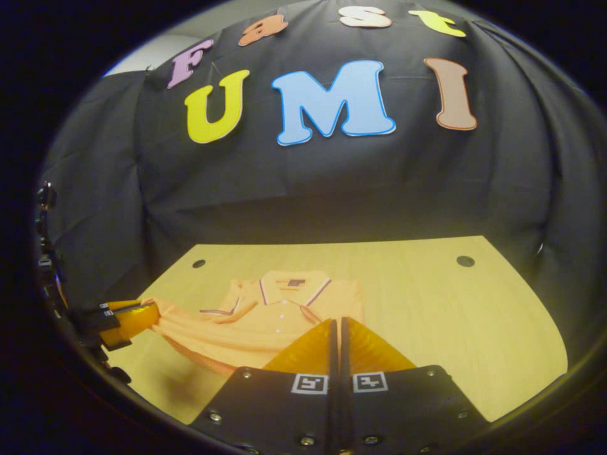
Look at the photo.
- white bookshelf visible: NO
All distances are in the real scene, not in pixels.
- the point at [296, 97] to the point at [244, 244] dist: 573 millimeters
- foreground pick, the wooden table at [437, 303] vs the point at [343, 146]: the wooden table at [437, 303]
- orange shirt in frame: YES
